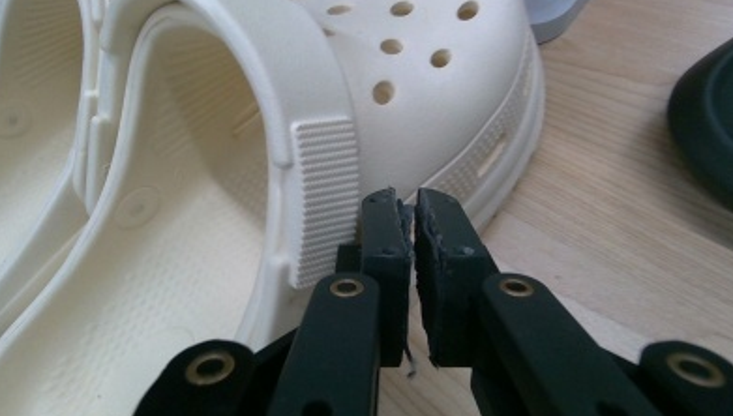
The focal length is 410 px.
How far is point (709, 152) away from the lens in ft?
0.44

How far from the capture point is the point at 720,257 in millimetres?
138

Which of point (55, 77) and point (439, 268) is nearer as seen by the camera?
point (439, 268)

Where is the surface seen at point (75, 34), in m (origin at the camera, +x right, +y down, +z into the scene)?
(-0.130, -0.077, 0.182)

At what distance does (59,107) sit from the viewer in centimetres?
19.1

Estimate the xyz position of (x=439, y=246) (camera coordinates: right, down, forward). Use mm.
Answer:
(14, 7, 80)

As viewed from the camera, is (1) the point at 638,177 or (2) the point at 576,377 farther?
(1) the point at 638,177

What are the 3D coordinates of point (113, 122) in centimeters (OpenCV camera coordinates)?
(-8.4, -2.8, 13.6)

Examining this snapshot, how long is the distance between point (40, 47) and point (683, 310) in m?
0.27

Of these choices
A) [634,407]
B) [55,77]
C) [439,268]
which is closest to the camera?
[634,407]

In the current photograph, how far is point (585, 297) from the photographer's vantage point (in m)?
0.14

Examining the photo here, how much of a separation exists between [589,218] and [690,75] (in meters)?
0.07

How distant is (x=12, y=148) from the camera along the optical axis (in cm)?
17.9

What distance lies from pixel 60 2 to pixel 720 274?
0.27 metres

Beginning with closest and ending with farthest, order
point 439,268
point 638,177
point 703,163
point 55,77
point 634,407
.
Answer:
point 634,407
point 439,268
point 703,163
point 638,177
point 55,77

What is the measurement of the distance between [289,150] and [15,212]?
6.65 inches

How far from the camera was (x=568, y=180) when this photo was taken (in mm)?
163

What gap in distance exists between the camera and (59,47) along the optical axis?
0.590 ft

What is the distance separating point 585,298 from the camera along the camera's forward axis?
142 millimetres

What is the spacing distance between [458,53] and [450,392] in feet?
0.36

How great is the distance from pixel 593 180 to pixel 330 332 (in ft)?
0.46

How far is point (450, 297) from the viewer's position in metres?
0.07
